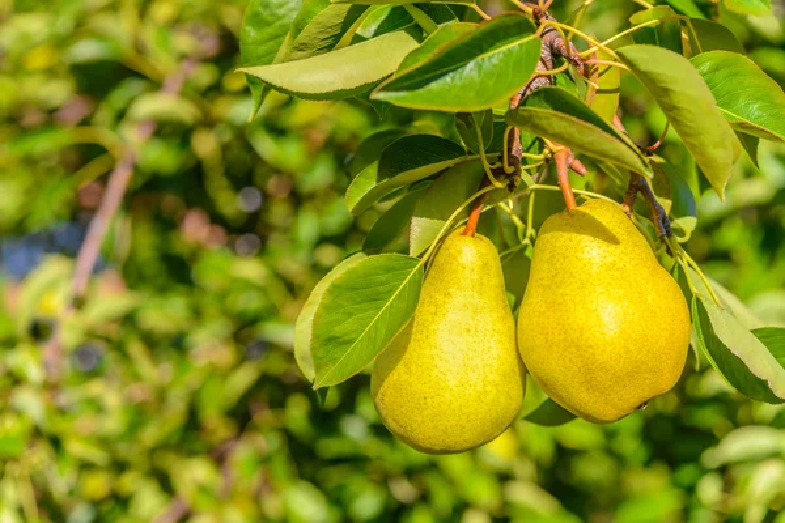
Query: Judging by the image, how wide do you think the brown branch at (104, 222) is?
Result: about 14 millimeters
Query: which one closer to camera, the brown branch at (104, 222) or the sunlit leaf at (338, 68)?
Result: the sunlit leaf
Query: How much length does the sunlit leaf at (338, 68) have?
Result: about 73 millimeters
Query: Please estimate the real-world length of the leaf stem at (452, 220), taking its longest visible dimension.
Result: about 46 millimeters
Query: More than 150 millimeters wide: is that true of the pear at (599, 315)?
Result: no
